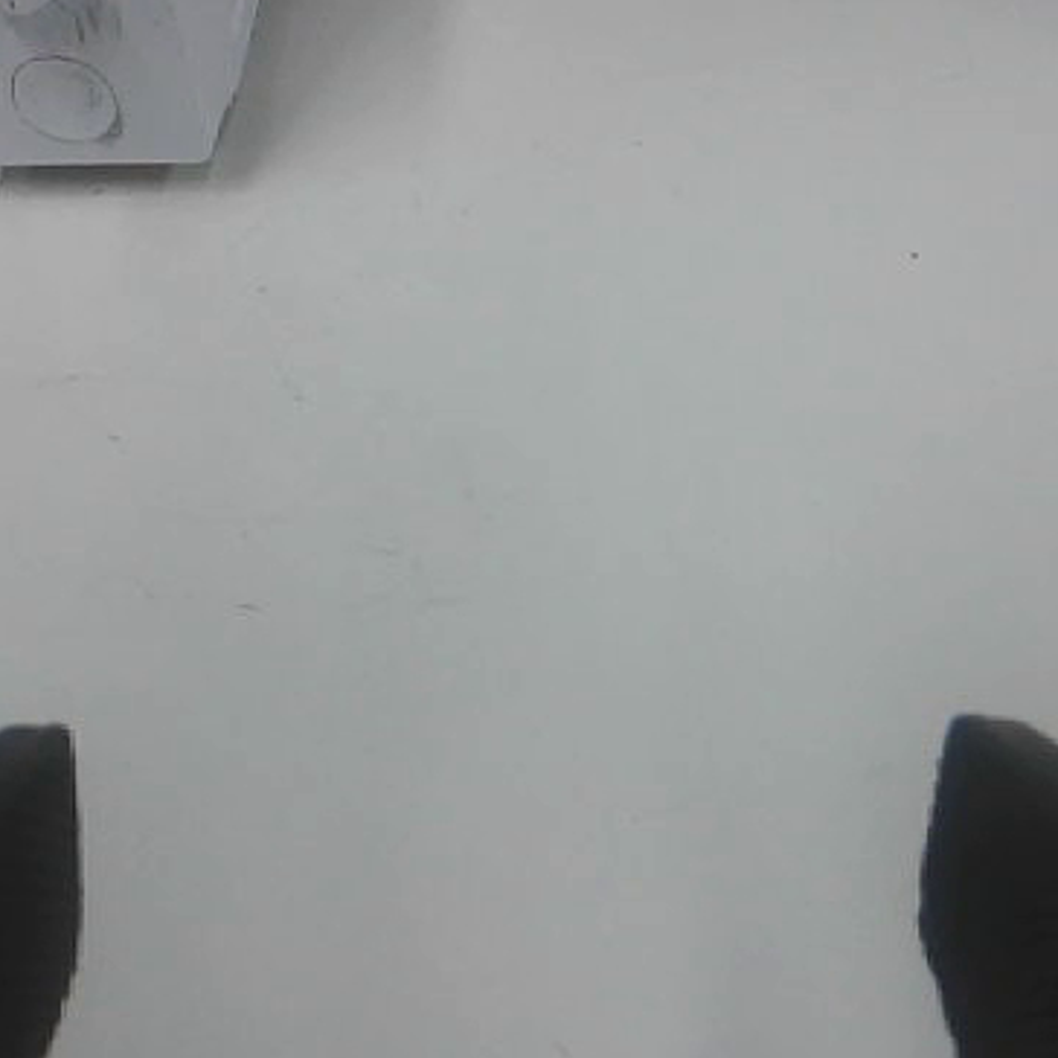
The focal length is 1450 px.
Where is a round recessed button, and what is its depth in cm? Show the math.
Position in the image: (59, 97)
Edge pixels: (13, 98), (114, 98)
Size in pixels = 114 - 13 = 101 px
Actual size ≈ 3.5 cm
Depth = focal length · actual size / size in pixels = 1450 · 3.5 / 101 = 50.2 cm
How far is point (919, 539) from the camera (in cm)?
42.8
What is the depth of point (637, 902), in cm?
36.2
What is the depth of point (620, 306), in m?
0.494
